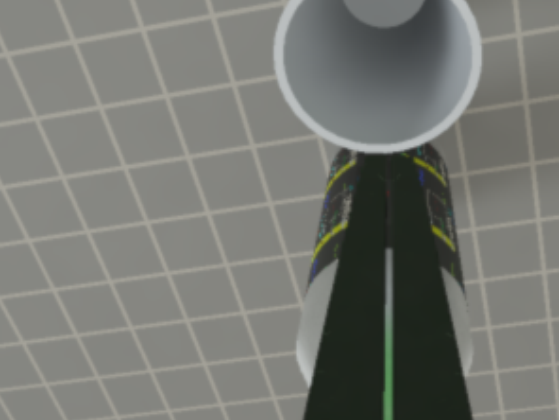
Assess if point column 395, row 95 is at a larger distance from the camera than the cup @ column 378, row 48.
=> No.
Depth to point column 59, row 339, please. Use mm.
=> 452 mm.
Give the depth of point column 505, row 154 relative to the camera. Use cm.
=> 33.0 cm.
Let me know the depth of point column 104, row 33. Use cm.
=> 33.1 cm.
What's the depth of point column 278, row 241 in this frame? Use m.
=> 0.384 m.
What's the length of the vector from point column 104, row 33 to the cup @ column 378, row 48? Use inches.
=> 5.6 in.
